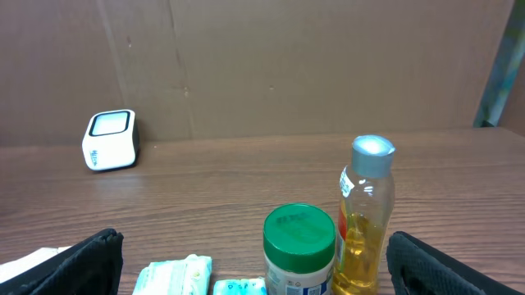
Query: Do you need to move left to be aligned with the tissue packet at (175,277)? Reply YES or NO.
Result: YES
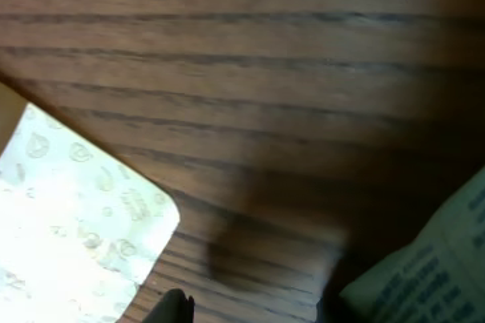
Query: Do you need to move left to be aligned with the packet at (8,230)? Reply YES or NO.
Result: YES
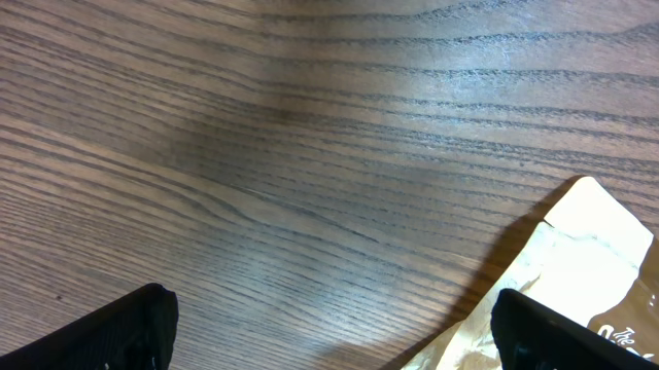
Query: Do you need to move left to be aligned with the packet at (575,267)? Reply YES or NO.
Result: NO
